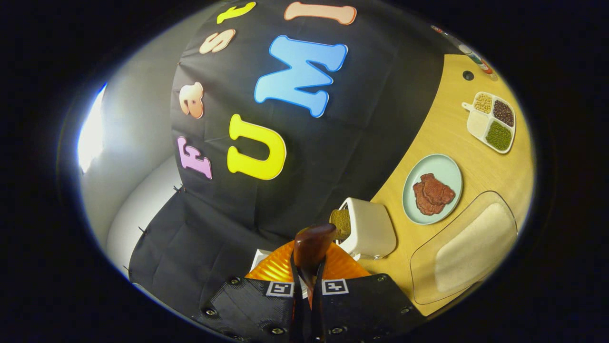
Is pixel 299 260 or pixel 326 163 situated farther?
pixel 326 163

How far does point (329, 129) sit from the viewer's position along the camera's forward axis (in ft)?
1.72

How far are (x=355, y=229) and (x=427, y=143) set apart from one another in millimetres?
382

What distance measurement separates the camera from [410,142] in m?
0.47

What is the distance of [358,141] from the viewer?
1.715 feet

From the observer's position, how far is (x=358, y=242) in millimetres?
339

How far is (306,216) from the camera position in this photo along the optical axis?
0.78 meters

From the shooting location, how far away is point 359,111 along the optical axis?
457 millimetres

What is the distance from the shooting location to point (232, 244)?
90.5 centimetres

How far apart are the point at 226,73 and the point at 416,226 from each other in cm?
93.4

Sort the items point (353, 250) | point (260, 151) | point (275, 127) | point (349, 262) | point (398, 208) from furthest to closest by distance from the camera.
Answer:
1. point (260, 151)
2. point (275, 127)
3. point (398, 208)
4. point (353, 250)
5. point (349, 262)

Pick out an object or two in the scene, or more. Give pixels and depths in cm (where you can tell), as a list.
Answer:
- brown spoon bowl (312, 243): 8.3 cm
- white toaster (368, 231): 36.8 cm
- bottle (485, 66)
- wooden table (485, 167)

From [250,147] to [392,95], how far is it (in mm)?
615

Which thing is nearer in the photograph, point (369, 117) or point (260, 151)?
point (369, 117)

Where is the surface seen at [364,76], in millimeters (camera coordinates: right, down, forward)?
(193, -365, 377)

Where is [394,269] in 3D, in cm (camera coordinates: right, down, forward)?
(25.9, 31.4, 30.6)

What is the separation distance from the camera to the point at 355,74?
38.1 centimetres

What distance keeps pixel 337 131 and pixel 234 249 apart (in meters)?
1.08
